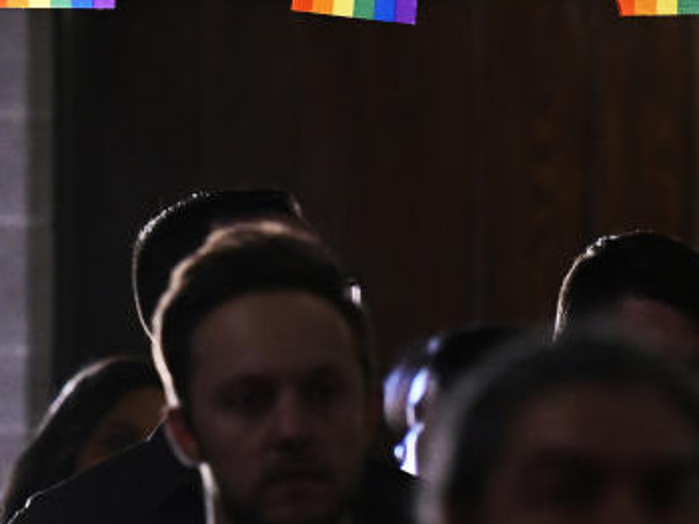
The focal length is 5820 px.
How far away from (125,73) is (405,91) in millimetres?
921

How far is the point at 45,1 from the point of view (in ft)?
33.4

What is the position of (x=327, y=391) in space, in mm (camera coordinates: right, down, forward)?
(-26, 151, 6794)

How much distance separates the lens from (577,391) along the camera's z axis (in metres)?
4.59

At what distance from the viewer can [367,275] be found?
19.1 metres

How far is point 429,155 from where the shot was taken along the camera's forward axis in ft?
62.5

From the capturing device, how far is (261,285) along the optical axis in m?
6.95

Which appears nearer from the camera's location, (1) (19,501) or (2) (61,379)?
(1) (19,501)

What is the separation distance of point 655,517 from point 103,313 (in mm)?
14088

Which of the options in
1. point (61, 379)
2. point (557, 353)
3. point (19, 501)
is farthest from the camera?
point (61, 379)

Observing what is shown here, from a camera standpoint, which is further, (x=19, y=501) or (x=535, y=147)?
(x=535, y=147)

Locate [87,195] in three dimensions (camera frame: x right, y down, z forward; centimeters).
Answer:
(-85, -22, 1878)

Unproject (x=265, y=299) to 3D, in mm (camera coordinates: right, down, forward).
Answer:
(-100, 44, 6932)

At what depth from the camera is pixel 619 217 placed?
19052mm

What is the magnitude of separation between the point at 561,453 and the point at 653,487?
0.08m

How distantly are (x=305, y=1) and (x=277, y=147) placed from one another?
8.86m

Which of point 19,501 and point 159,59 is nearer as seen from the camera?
point 19,501

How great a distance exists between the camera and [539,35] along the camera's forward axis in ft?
62.3

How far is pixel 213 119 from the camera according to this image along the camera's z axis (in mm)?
19024

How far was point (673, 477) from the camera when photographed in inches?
178

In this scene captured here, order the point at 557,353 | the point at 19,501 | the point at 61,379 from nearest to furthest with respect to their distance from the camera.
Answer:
the point at 557,353 → the point at 19,501 → the point at 61,379

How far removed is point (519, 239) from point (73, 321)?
1.57 meters

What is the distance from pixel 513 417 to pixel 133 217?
561 inches
